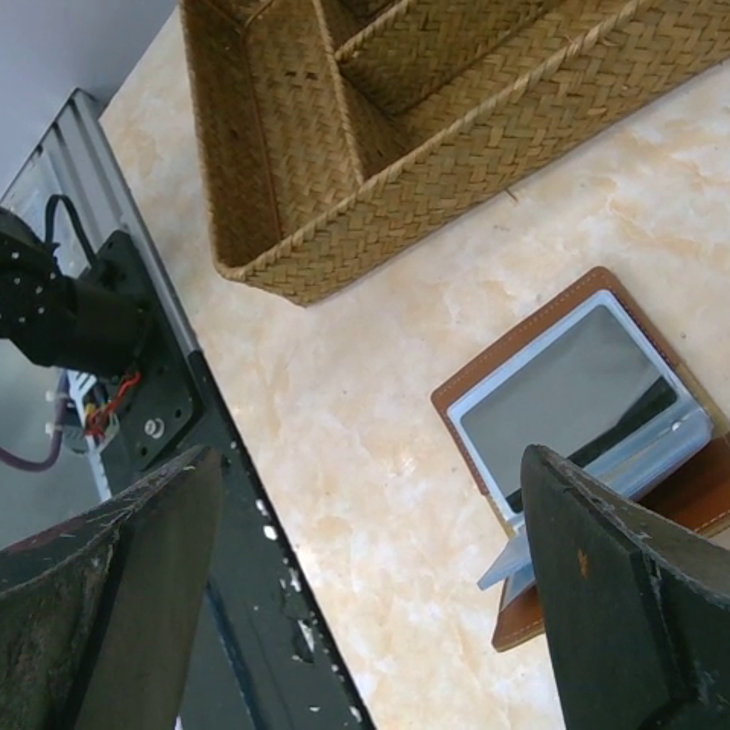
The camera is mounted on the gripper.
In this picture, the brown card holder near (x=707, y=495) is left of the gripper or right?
Right.
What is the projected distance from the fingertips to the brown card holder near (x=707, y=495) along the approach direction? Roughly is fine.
4 centimeters.
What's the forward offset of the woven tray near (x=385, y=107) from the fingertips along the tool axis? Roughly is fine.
27 centimeters.
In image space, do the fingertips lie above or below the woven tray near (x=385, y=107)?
Below.
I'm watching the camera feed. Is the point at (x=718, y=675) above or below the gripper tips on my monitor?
Below.
